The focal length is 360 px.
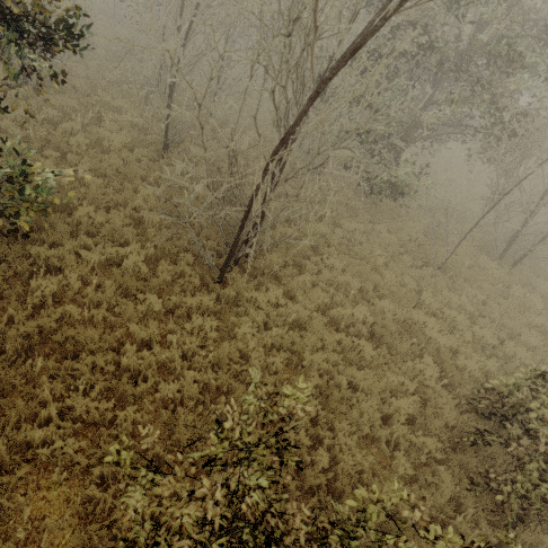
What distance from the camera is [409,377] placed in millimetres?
8181

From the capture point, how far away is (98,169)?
935cm

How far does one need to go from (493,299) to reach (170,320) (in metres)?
9.92

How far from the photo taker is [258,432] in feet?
8.98

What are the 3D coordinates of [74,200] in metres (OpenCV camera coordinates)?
(-4.65, -1.72, 7.98)

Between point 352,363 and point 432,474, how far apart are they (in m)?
2.35

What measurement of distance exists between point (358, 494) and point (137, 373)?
4531 mm

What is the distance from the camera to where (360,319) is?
8484 millimetres

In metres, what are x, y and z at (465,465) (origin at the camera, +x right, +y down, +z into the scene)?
(3.29, 3.33, 6.70)

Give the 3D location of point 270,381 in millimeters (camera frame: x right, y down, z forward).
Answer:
(-102, 1940, 6568)

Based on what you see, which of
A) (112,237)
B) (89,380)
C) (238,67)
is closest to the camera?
(89,380)

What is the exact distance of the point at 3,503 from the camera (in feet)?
12.2

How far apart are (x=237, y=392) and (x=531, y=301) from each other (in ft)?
35.0

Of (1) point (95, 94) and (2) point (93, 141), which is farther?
(1) point (95, 94)

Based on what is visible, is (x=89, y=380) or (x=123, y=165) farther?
(x=123, y=165)

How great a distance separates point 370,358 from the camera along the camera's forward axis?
7.67 metres

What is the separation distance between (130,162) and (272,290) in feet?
18.5

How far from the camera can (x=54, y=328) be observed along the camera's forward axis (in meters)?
5.93

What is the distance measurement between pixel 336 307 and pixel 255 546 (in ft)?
23.0

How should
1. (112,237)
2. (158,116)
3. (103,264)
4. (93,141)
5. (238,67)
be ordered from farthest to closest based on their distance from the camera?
(238,67) > (158,116) > (93,141) > (112,237) > (103,264)

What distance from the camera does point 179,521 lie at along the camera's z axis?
1.84 meters

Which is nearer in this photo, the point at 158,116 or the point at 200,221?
the point at 200,221

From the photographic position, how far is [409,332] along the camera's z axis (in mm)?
9504
